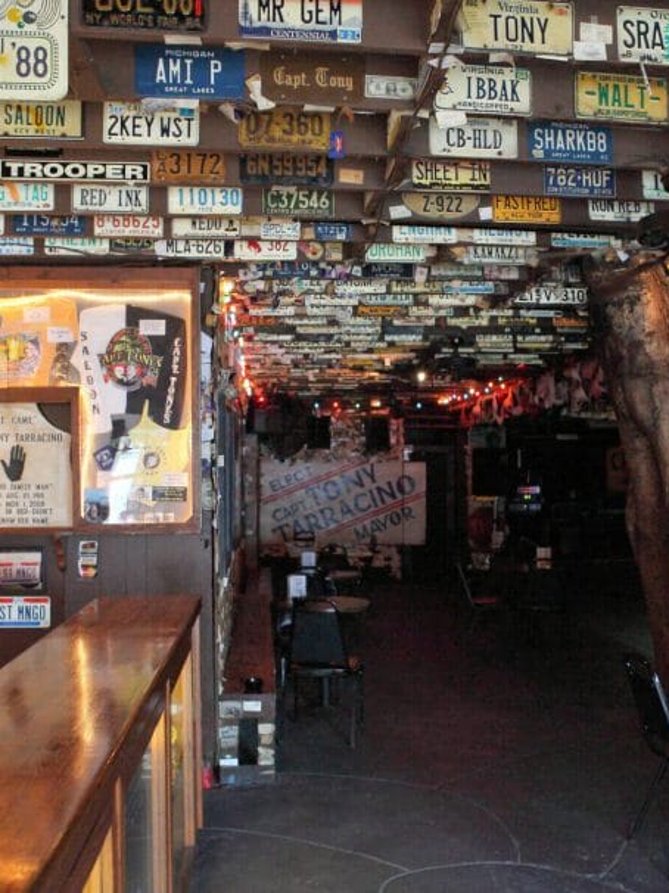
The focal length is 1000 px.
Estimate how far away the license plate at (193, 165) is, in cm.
412.5
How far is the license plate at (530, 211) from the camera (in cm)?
473.4
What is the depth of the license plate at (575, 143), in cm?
390.2
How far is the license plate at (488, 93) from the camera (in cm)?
338.3
